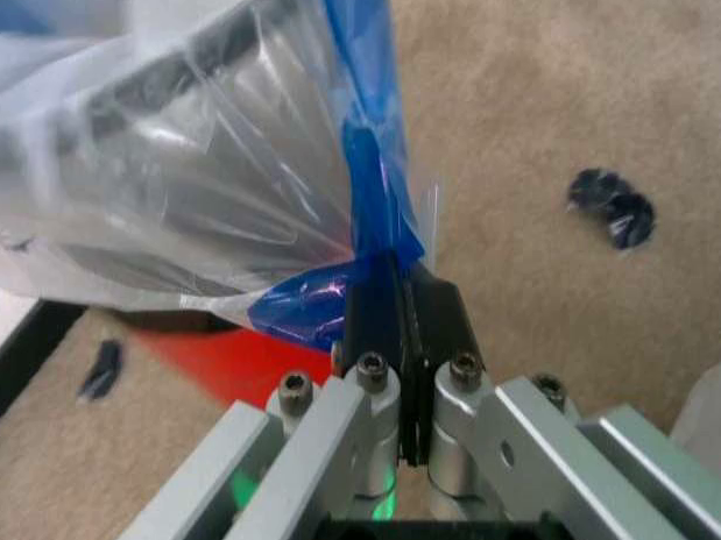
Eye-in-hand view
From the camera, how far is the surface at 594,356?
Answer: 346 mm
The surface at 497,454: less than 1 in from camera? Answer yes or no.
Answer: no
